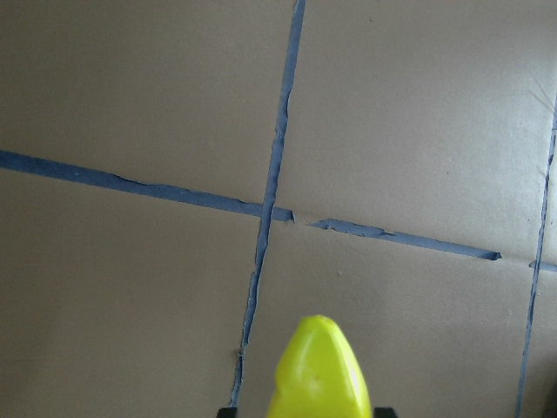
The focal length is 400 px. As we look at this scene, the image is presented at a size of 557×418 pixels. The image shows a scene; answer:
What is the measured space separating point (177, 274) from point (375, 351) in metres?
0.20

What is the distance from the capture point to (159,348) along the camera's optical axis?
27.7 cm

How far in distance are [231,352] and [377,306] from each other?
147 mm

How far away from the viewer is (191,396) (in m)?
0.29

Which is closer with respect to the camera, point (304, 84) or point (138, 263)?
point (138, 263)

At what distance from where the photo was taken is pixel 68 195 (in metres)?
0.25

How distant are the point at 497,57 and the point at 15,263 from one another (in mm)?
501

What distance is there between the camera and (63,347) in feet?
0.81

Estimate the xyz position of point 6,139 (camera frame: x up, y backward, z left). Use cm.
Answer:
(4.1, -23.0, 15.5)

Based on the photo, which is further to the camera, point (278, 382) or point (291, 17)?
point (291, 17)

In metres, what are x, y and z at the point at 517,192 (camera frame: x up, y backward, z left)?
(0.022, -0.484, -0.286)

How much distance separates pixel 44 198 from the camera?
240 millimetres

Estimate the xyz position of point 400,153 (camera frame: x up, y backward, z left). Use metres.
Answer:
(0.055, -0.385, -0.116)

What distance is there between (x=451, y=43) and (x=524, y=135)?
0.16 m

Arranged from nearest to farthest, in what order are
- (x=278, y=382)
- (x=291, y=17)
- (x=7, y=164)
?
(x=278, y=382) → (x=7, y=164) → (x=291, y=17)

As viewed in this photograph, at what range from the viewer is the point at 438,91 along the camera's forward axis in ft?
1.34

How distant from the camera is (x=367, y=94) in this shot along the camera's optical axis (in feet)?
1.19

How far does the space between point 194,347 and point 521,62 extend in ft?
1.59

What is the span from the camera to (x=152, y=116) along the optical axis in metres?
0.27

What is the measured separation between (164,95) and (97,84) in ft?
0.14

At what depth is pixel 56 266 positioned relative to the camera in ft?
0.80

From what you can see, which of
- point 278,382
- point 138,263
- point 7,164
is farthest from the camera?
point 138,263

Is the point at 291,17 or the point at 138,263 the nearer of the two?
the point at 138,263
